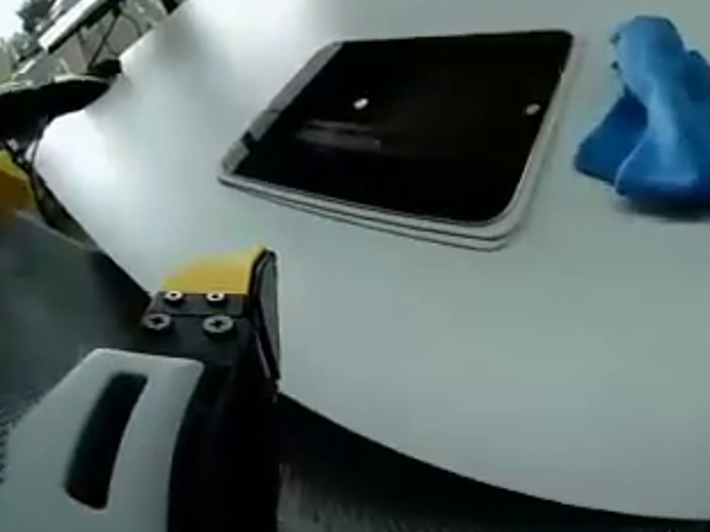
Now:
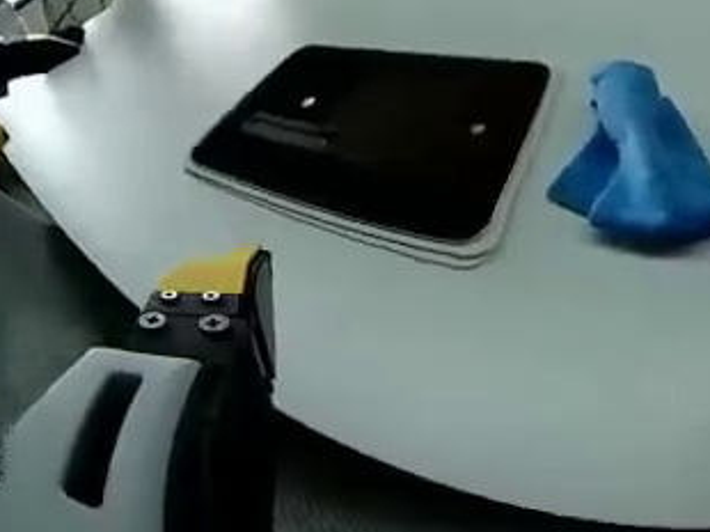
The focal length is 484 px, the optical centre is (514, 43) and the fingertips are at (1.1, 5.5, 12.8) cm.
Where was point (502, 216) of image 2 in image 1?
[526, 192]
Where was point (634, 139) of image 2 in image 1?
[658, 98]
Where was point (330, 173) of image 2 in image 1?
[357, 167]
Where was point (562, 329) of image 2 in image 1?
[591, 306]
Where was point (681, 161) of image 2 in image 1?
out of view
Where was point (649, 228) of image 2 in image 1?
[679, 191]
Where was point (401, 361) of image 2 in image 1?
[428, 352]
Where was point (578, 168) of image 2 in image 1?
[603, 134]
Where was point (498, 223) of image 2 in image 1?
[522, 199]
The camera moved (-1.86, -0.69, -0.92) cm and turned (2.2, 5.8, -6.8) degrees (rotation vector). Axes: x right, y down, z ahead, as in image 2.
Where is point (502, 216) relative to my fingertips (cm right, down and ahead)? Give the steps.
Same point in image 1: (526, 192)
Lens distortion: small
Corrected for the turn = (526, 192) rotated by (-2.2, -5.8, 6.8) degrees = (458, 211)
Shift in x = 458 - 502 = -44 px
Pixels from centre = 458 - 514 = -56 px
Depth = (focal length · move right - pixels from centre · move ahead) / shift = (484 · (-1.86) - (-56) · (-0.92)) / (-44) = (-900.24 - 51.52) / (-44) = -951.76 / (-44) = 21.6 cm
Right of the camera ≈ -0.6 cm
Down from the camera ≈ 8.1 cm
From the fingertips = (right, down, depth) - fingertips = (-0.6, 8.1, 21.6) - (1.1, 5.5, 12.8) = (-1.7, 2.6, 8.8) cm
Between the fingers? no
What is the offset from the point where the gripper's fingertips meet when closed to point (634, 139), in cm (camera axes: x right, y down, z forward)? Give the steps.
Same point in image 1: (658, 98)
Lens distortion: small
Corrected for the turn = (658, 98) rotated by (-2.2, -5.8, 6.8) degrees = (598, 129)
Shift in x = 598 - 634 = -36 px
Pixels from centre = 598 - 514 = 84 px
Depth = (focal length · move right - pixels from centre · move ahead) / shift = (484 · (-1.86) - 84 · (-0.92)) / (-36) = (-900.24 - (-77.28)) / (-36) = -822.96 / (-36) = 22.9 cm
Right of the camera ≈ 5.9 cm
Down from the camera ≈ 4.7 cm
From the fingertips = (right, down, depth) - fingertips = (5.9, 4.7, 22.9) - (1.1, 5.5, 12.8) = (4.8, -0.8, 10.1) cm
Between the fingers? no
